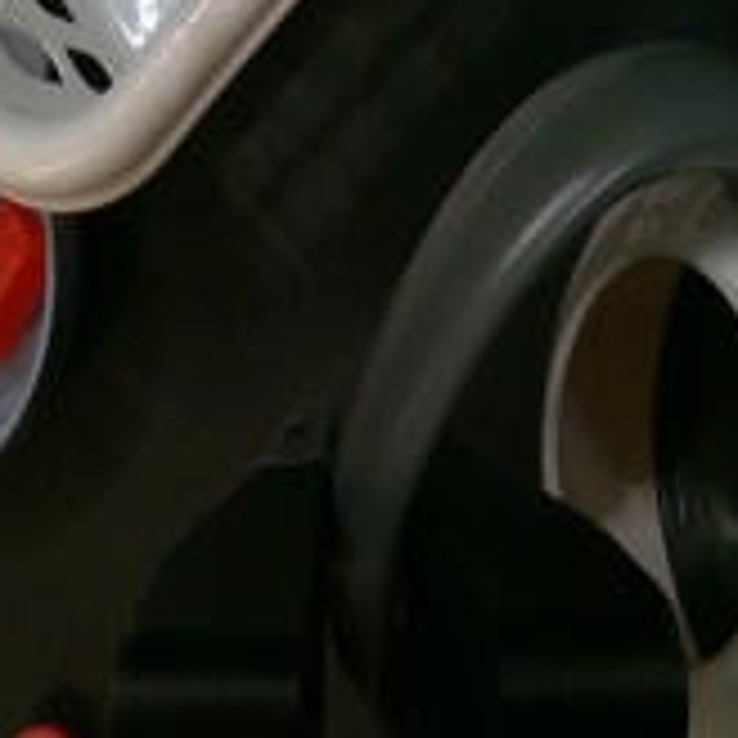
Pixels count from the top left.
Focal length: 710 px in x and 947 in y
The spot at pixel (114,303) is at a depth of 27.6 cm.
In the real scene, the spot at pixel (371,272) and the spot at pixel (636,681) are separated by 20.4 cm, point to point.
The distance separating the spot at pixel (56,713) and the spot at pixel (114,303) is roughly 13.2 cm.
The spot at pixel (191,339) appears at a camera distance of 27.5 cm.
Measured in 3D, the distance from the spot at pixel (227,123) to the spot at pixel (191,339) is 6.4 cm.
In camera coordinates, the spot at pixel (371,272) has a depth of 26.9 cm.
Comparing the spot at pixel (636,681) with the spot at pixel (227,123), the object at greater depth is the spot at pixel (227,123).
